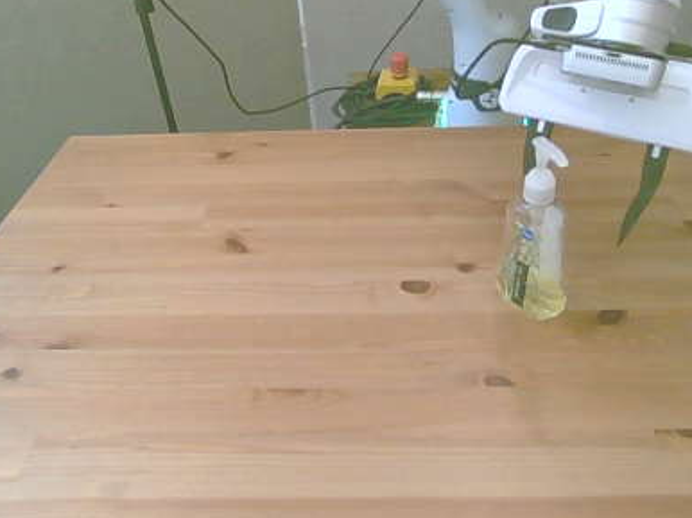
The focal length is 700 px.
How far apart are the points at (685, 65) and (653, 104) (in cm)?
4.4
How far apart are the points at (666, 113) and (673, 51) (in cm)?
6.1
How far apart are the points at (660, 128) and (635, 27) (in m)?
0.09
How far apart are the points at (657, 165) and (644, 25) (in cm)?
12.8
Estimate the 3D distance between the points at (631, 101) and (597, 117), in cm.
3.3
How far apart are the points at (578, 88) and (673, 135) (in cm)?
9.5
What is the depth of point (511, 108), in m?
0.69
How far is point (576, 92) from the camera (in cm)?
66.5
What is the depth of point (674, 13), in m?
0.63
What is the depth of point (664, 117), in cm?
64.1
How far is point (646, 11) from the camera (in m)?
0.62
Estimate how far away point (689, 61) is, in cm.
64.7
